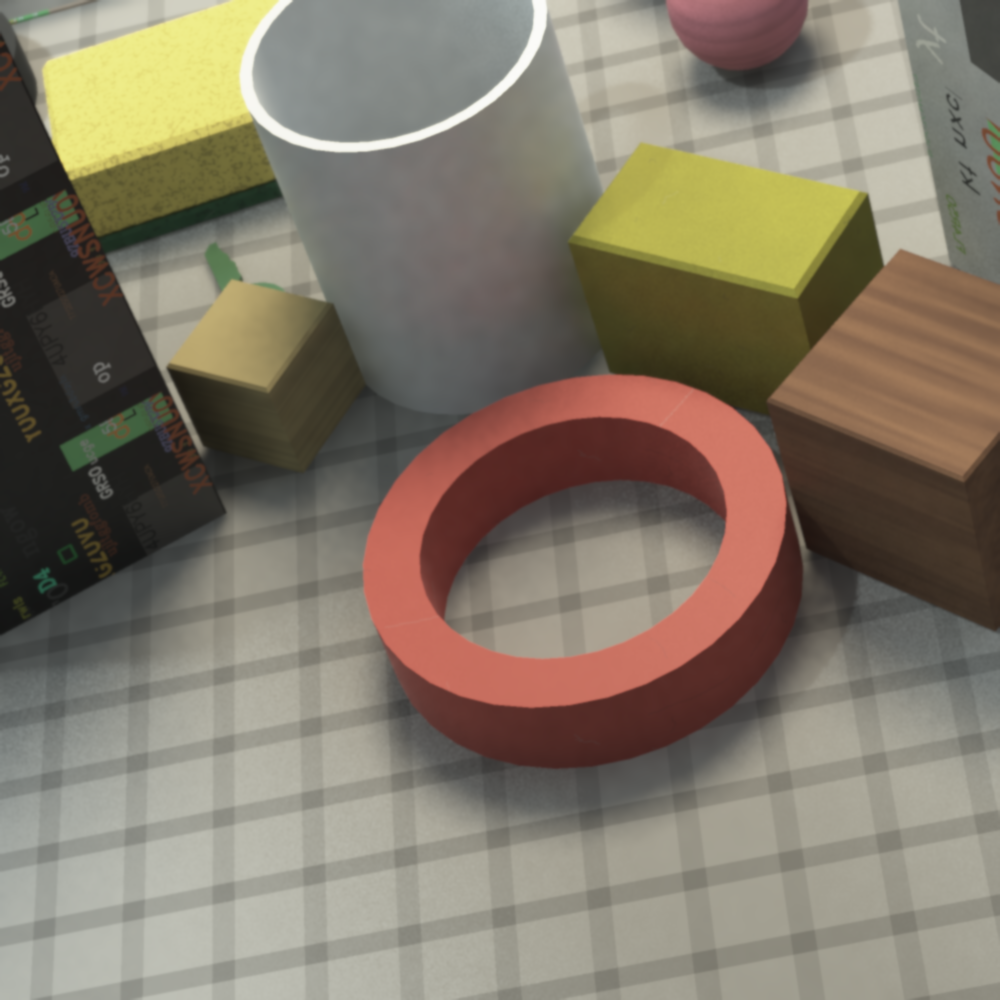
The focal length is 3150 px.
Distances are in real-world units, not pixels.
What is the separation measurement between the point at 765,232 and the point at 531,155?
0.200ft

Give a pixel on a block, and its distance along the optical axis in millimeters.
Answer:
(720, 270), 767 millimeters

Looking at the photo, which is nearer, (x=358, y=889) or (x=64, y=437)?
(x=358, y=889)

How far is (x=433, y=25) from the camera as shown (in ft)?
2.719

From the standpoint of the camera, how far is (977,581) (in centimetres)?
72.6

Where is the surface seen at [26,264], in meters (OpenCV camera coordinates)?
(-0.112, -0.056, 0.748)

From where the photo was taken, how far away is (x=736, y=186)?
0.785 m

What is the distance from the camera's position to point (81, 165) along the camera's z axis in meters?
0.885

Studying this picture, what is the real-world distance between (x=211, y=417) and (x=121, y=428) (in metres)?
0.043

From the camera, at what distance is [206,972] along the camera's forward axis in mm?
729

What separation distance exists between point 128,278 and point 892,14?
0.752 feet

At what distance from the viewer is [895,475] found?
71.6 centimetres

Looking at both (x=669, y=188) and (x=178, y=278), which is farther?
(x=178, y=278)

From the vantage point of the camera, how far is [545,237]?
797 mm

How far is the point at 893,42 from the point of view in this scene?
884mm

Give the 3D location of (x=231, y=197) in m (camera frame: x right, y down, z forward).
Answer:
(-0.077, -0.086, 0.902)

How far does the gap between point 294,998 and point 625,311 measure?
19.6 centimetres
